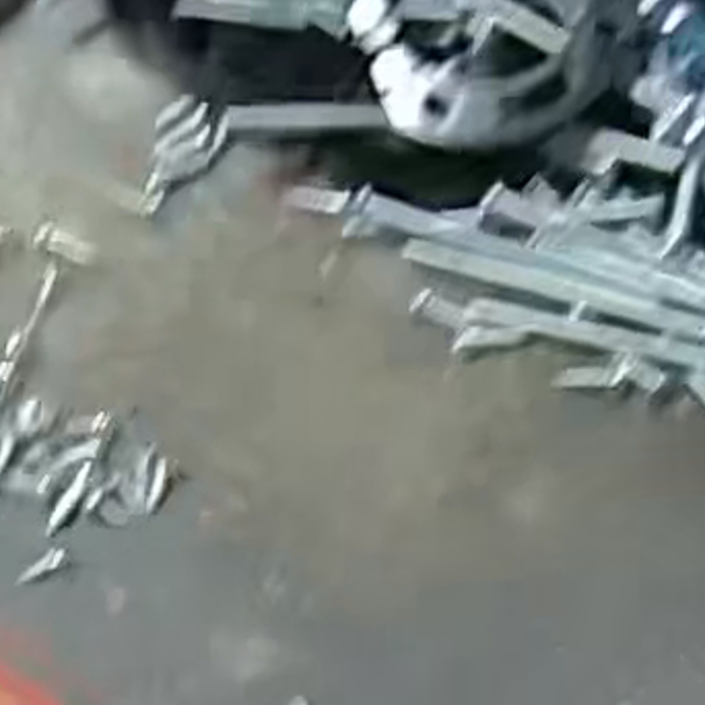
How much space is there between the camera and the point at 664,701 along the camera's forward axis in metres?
0.243

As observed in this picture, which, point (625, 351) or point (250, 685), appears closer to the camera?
point (250, 685)

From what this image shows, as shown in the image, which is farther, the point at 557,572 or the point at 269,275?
the point at 269,275

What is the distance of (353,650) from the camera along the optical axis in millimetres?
245

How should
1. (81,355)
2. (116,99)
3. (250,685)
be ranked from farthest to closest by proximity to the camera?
1. (116,99)
2. (81,355)
3. (250,685)

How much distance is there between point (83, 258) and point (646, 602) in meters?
0.125

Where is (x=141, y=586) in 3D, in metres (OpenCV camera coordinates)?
(-0.038, 0.042, 0.247)

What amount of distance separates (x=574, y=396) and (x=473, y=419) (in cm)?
2.0

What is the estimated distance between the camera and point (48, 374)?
263 millimetres

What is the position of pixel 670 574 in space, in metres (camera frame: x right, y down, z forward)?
(0.058, 0.040, 0.255)

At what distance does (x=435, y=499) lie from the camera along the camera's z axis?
0.259 meters

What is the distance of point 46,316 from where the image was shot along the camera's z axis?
0.881 feet

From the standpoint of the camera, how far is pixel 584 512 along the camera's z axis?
0.258 meters

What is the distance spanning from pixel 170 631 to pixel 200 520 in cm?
2.2

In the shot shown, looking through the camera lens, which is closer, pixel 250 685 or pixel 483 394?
pixel 250 685

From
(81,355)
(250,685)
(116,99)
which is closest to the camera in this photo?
(250,685)

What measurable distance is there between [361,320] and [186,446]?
0.043m

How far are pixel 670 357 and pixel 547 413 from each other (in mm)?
26

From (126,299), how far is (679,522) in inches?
4.46

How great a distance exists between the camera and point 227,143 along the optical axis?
291mm

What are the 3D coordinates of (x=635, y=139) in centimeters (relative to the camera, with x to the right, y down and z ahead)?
(5.4, -4.1, 27.6)

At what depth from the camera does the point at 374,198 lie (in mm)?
278

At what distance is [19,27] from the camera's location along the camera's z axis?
30.3 cm
